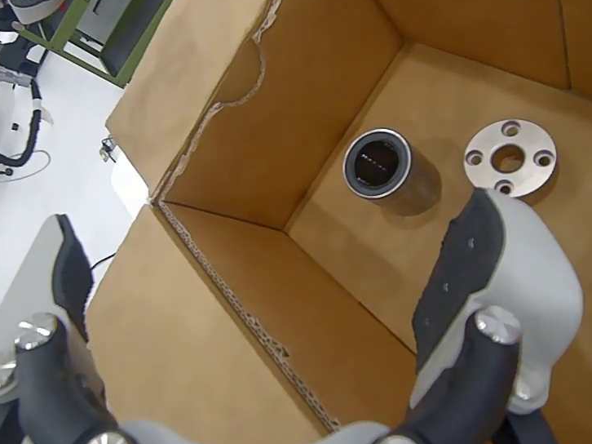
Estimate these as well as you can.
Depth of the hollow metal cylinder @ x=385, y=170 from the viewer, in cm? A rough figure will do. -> 29 cm or so.
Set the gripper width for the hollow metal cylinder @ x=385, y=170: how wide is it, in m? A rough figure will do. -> Around 0.05 m, I'd say.
